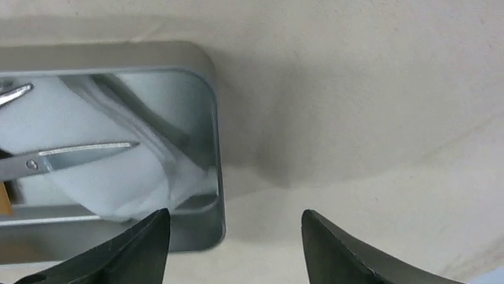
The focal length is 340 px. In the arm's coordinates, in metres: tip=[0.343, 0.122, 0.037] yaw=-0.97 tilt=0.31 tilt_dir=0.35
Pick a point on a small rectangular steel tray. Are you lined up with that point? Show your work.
Small rectangular steel tray: pixel (50, 228)
Where the gripper would land: (232, 188)
Offset right in the picture ~ -0.094 m
Offset up in the picture ~ -0.017 m
Picture right, in the arm's axes = (cos(yaw), sin(yaw)) = (cos(-0.97), sin(-0.97)) = (0.565, -0.825)
Picture up, in the arm's axes = (-sin(yaw), cos(yaw)) = (0.825, 0.565)
Move = offset right * picture right + offset up * picture up = -0.094 * (0.565, -0.825) + (-0.017) * (0.825, 0.565) = (-0.067, 0.068) m
New position = tip + move = (0.343, 0.122) + (-0.067, 0.068) = (0.276, 0.190) m
Distance to move = sqrt((-0.067)**2 + 0.068**2) = 0.095 m
Lined up (within 0.02 m)? 0.095 >= 0.02, so no
